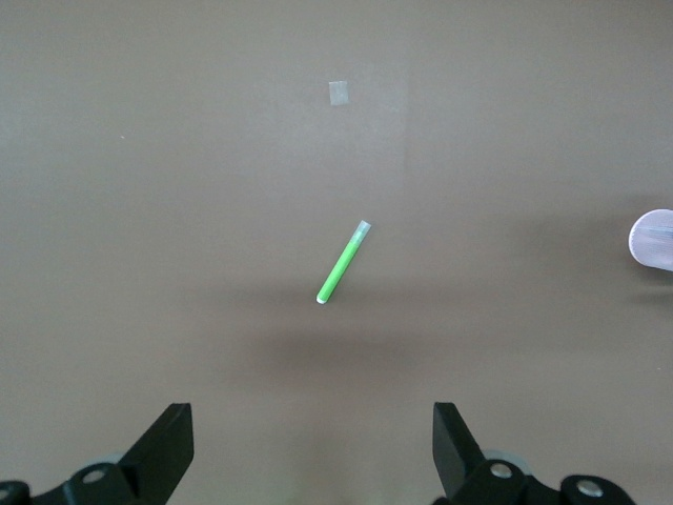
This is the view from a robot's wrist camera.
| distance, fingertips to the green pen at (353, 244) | 16.4 in |
